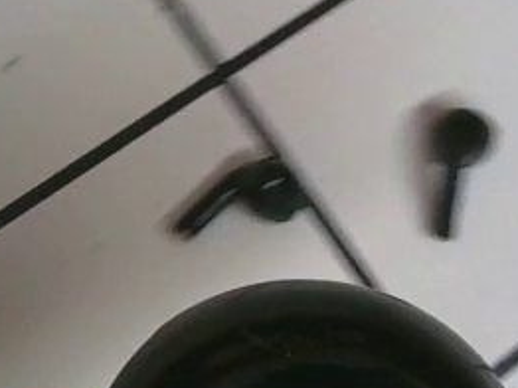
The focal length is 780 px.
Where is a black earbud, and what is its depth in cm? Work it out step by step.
Position in the image: (261, 185)
Edges: (190, 204), (300, 185)
Apparent size = √((300 - 190)² + (204 - 185)²) = 112 px
Physical size ≈ 2.7 cm
Depth = focal length × physical size / apparent size = 780 × 2.7 / 112 = 18.8 cm
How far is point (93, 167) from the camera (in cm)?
19.2
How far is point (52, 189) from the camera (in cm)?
19.0
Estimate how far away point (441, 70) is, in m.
0.203
